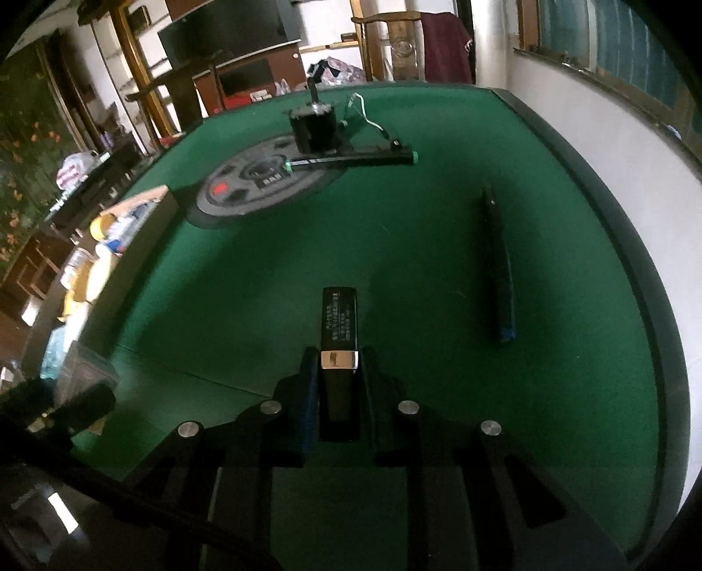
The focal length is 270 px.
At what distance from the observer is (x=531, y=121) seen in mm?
304

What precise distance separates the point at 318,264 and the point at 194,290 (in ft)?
0.363

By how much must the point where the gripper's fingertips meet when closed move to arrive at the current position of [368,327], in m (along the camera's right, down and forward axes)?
(0.018, -0.014, 0.033)

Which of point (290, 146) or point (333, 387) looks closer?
point (333, 387)

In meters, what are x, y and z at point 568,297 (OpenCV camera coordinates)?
(0.164, 0.005, 0.140)

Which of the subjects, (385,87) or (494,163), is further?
(385,87)

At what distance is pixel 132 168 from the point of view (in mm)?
1334

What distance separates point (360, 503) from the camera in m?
0.104

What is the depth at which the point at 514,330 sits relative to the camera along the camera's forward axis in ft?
0.420

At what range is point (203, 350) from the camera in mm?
173

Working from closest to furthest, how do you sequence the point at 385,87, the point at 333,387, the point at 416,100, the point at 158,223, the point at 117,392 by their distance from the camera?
the point at 333,387 → the point at 117,392 → the point at 158,223 → the point at 416,100 → the point at 385,87

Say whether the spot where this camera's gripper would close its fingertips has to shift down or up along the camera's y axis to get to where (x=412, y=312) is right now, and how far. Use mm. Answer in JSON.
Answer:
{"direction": "up", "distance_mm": 23}

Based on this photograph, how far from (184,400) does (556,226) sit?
32.8 centimetres

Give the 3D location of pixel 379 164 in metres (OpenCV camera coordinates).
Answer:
(0.045, -0.134, 0.267)

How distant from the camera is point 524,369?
0.125 m

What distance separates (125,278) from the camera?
0.225 meters

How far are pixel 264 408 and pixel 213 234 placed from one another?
22.4cm

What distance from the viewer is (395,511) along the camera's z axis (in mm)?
98

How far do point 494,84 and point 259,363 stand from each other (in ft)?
6.579

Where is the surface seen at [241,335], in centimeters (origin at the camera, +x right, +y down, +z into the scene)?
(-6.6, 3.1, 17.5)

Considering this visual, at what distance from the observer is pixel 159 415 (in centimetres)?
14.7

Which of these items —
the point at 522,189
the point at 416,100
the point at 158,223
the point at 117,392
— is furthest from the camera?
the point at 416,100

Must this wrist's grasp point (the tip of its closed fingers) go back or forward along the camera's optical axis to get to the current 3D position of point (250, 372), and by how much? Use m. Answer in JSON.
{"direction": "forward", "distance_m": 0.029}

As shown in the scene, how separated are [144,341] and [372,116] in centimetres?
42.8

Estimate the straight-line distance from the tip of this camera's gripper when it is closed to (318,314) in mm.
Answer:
51

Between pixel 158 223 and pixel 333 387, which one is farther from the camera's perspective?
pixel 158 223

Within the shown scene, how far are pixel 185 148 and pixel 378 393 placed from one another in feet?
2.141
